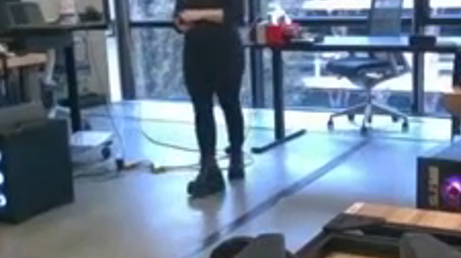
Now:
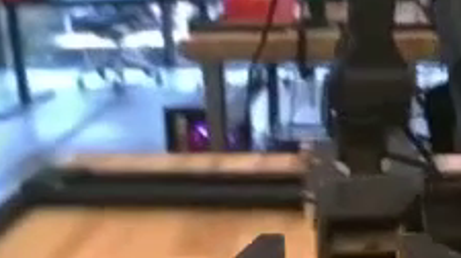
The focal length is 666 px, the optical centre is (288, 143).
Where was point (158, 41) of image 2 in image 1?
[406, 88]
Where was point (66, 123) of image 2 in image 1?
[316, 162]
